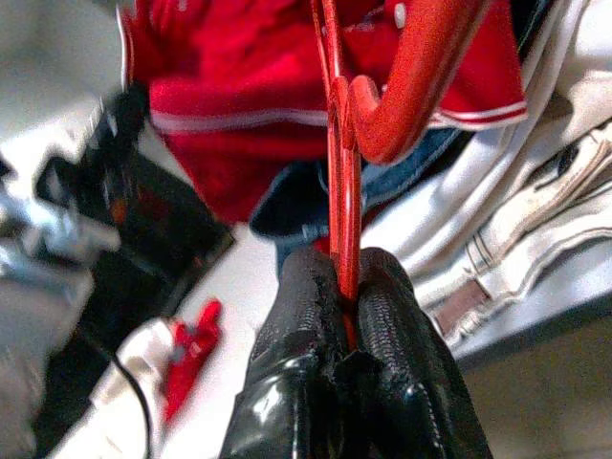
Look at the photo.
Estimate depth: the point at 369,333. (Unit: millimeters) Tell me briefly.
The distance from the camera to the point at 369,333 is 65 millimetres.
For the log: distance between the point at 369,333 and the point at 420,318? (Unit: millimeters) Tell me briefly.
The point at 420,318 lies at a distance from the point at 369,333 of about 10 millimetres.
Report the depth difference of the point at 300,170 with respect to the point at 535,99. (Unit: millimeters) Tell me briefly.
The point at 300,170 sits deeper in the scene than the point at 535,99, by 109 millimetres.
